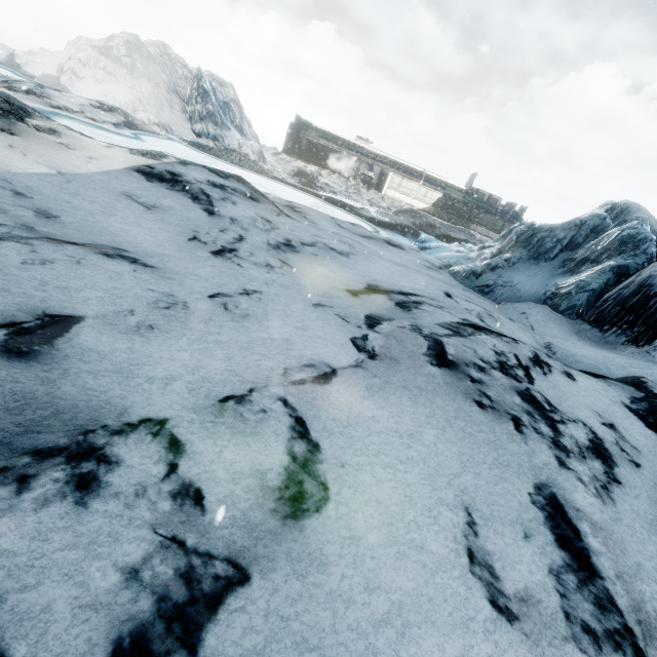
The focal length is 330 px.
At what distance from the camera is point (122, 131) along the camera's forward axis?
646 inches

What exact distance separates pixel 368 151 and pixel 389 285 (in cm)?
4119

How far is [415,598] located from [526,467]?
214 centimetres

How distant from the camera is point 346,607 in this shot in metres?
1.88

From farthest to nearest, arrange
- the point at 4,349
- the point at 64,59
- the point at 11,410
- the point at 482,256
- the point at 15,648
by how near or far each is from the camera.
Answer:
the point at 64,59, the point at 482,256, the point at 4,349, the point at 11,410, the point at 15,648

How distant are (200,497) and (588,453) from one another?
452cm

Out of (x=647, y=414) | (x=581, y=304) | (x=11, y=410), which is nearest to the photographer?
(x=11, y=410)

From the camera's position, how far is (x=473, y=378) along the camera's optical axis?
474cm

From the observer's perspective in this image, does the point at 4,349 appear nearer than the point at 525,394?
Yes

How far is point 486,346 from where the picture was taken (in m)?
5.64

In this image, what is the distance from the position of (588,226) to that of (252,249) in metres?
13.4

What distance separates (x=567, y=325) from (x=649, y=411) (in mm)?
4781

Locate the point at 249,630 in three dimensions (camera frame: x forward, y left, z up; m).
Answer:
(1.58, 0.38, -1.46)

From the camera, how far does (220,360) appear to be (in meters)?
3.30

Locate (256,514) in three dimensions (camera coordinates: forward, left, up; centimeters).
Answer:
(207, 46, -117)

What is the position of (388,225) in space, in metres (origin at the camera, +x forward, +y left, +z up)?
(20.56, -3.76, 6.46)

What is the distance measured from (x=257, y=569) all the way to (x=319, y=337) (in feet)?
9.61

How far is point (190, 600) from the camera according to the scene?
1.56 meters

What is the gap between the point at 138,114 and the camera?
852 inches

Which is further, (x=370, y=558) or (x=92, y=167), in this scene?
(x=92, y=167)

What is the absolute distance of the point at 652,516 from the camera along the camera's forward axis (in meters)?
3.56

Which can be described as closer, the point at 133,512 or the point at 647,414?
the point at 133,512

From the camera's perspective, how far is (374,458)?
2.96m
